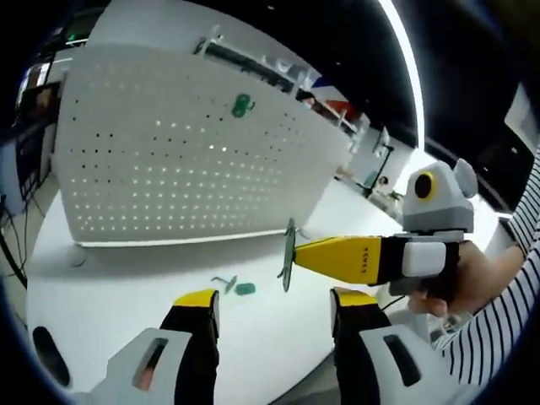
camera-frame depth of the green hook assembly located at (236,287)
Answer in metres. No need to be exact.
~0.33 m
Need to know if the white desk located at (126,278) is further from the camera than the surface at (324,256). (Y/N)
Y
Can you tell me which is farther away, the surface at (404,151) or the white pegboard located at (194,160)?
The surface at (404,151)
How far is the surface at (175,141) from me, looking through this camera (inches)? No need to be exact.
~10 in
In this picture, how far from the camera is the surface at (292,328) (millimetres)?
~298 mm
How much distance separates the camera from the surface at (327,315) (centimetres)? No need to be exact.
~35 cm
